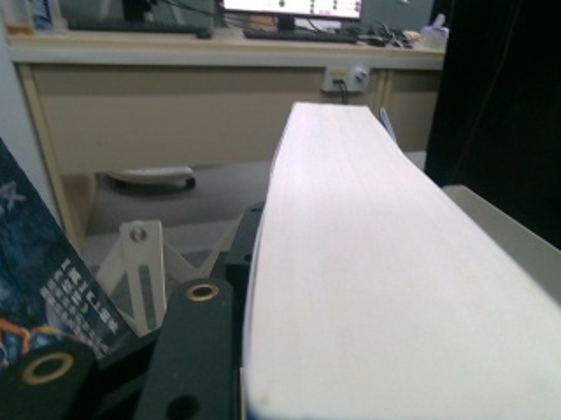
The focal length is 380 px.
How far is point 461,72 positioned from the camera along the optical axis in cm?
122.3

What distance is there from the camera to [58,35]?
1.123 m

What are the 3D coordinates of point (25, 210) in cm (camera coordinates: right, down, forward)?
(-13.3, 0.0, 20.3)

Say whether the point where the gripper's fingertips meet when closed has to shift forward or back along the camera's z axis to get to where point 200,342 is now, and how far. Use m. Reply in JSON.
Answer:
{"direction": "back", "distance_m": 0.051}

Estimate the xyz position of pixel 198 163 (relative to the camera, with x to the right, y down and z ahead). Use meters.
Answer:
(-0.298, -0.172, 1.414)

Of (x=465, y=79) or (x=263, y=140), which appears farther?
(x=263, y=140)

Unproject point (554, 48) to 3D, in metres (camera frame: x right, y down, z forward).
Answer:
(0.863, -0.510, 1.144)

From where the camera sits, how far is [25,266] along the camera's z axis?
0.637 feet

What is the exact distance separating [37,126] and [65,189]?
0.244m

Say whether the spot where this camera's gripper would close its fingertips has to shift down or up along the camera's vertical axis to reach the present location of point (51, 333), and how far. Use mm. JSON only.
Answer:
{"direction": "down", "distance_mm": 57}

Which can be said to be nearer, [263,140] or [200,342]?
[200,342]

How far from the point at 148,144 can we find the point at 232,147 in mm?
293

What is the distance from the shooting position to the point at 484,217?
249 millimetres

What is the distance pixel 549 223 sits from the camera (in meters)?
1.281

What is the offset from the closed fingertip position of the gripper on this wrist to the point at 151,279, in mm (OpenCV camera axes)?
(-97, 37, 131)

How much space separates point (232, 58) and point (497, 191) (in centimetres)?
107.9

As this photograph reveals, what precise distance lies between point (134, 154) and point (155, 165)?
0.078m

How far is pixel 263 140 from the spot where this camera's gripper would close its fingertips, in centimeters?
135.9

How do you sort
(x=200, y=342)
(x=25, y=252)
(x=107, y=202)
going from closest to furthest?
1. (x=200, y=342)
2. (x=25, y=252)
3. (x=107, y=202)

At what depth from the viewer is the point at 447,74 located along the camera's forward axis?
4.017ft

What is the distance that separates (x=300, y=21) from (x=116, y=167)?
100.8cm

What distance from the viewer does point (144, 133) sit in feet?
4.271

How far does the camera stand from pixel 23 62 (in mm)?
1084

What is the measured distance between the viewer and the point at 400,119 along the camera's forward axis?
1583 mm

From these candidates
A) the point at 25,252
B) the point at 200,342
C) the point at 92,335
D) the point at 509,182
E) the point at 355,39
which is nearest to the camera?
the point at 200,342

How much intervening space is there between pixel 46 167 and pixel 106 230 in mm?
422

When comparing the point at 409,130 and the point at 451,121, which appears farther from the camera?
the point at 409,130
